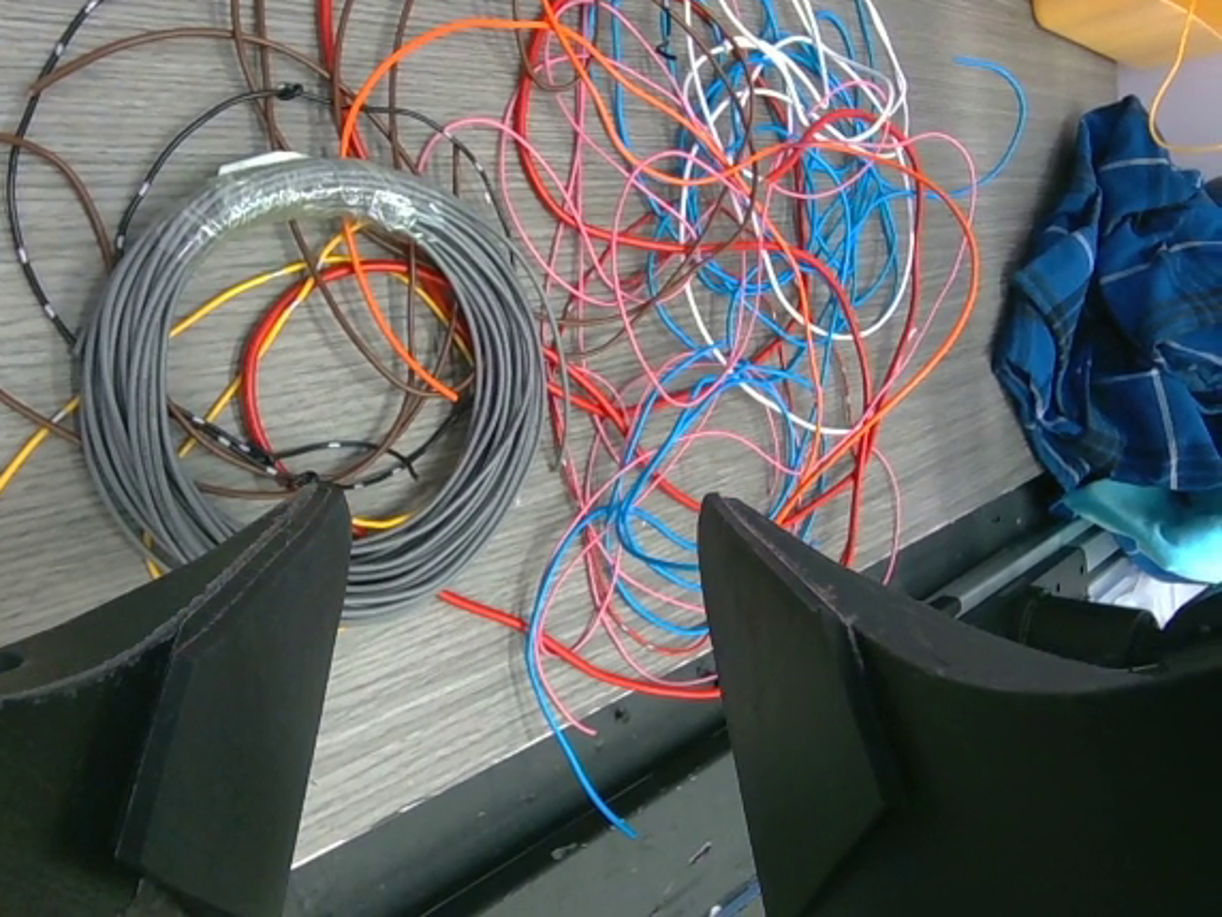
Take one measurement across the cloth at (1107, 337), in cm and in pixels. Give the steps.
True size: about 24.1 cm
Endpoints: (1107, 107), (1107, 477)
Size in pixels = 477 - 107 = 370 px
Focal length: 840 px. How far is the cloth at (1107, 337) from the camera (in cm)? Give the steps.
Depth = focal length * true size / size in pixels = 840 * 24.1 / 370 = 54.7 cm
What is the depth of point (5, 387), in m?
0.18
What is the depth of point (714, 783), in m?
0.32
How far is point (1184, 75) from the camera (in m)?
0.63
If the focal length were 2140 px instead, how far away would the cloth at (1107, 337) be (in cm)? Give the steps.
Depth = focal length * true size / size in pixels = 2140 * 24.1 / 370 = 139.4 cm
